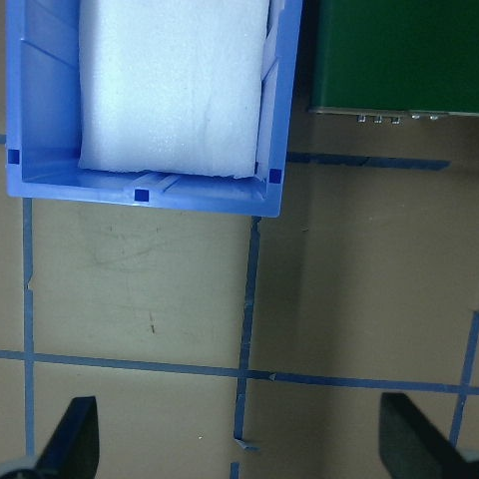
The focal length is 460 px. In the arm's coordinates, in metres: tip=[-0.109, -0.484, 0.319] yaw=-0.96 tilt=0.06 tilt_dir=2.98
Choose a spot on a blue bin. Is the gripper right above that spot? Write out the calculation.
Blue bin: pixel (42, 27)
Where the gripper would land: (226, 247)
Error right in the picture ~ -0.137 m
Error up in the picture ~ 0.188 m
Picture right, in the arm's axes = (cos(yaw), sin(yaw)) = (cos(-0.96), sin(-0.96)) = (0.574, -0.819)
Picture up, in the arm's axes = (-sin(yaw), cos(yaw)) = (0.819, 0.574)
Move = error right * picture right + error up * picture up = -0.137 * (0.574, -0.819) + 0.188 * (0.819, 0.574) = (0.075, 0.220) m
Goal = tip + move = (-0.109, -0.484) + (0.075, 0.220) = (-0.034, -0.264) m
Length of the move = sqrt(0.075**2 + 0.220**2) = 0.232 m
Lined up (within 0.02 m)? 0.232 >= 0.02, so no
